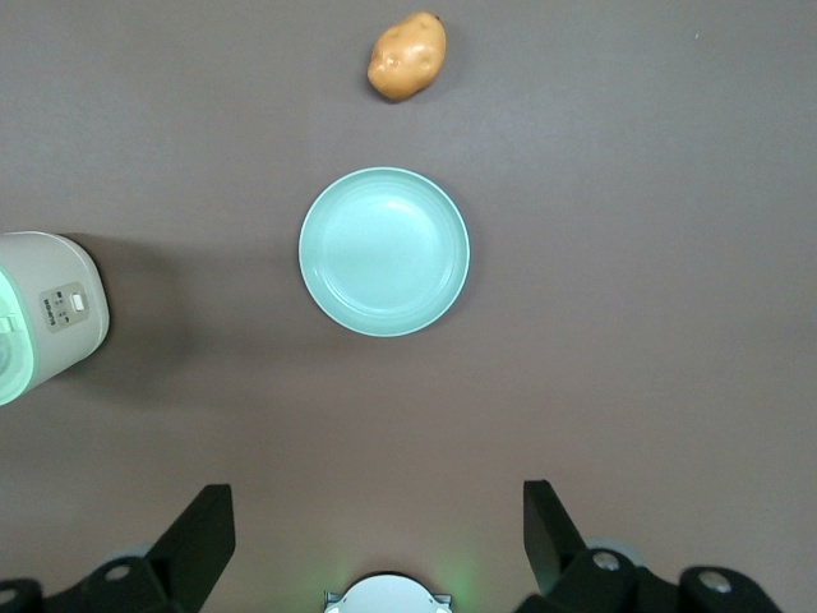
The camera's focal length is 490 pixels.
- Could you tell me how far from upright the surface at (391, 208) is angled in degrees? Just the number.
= 88
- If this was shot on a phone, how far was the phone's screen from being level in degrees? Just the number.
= 14
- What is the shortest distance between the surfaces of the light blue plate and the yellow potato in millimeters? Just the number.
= 70
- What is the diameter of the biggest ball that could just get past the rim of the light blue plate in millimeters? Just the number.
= 183
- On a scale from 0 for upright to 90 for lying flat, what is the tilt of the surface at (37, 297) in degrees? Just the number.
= 4
